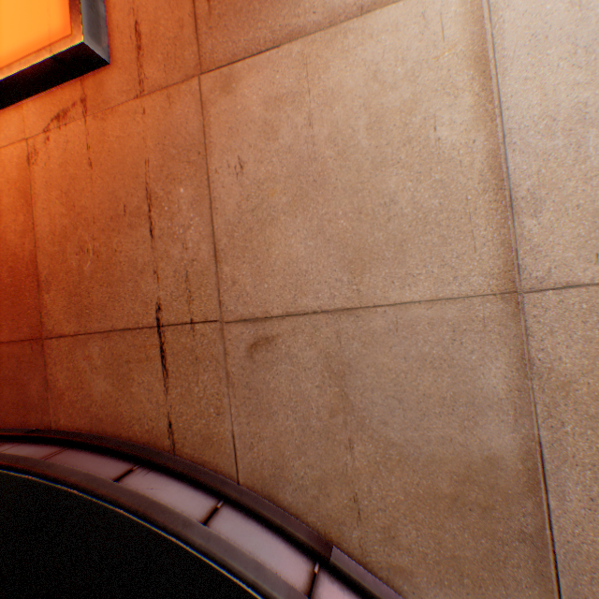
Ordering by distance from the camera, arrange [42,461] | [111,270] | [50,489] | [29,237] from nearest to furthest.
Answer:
[50,489], [42,461], [111,270], [29,237]

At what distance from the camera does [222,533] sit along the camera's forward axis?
4.57ft

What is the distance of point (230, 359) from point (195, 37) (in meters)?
1.96

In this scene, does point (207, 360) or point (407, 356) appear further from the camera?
point (207, 360)

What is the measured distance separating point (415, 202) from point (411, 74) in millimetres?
629

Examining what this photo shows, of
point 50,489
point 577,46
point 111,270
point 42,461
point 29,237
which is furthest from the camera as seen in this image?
point 29,237

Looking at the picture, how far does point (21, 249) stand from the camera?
2.26 metres

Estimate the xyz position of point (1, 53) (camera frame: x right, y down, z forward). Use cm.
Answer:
(-201, -166, 202)

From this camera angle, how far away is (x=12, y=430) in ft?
6.80

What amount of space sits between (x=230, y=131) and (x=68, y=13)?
1.28 metres

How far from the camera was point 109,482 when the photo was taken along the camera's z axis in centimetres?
146

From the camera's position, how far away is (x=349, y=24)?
155cm

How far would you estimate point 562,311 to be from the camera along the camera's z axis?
51.3 inches

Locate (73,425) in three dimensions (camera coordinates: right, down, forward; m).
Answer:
(-1.60, 0.89, 2.12)

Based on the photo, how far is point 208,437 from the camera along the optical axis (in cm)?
181

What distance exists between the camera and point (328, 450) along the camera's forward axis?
63.1 inches

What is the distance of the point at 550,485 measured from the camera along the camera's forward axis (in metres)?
1.32

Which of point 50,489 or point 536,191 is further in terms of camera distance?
point 50,489

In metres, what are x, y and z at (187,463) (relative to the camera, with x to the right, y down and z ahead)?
(-0.63, 0.93, 1.69)

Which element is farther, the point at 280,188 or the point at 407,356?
the point at 280,188

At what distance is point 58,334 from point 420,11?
2936 millimetres

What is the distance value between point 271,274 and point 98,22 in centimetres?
201

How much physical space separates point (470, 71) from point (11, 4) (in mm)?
2910
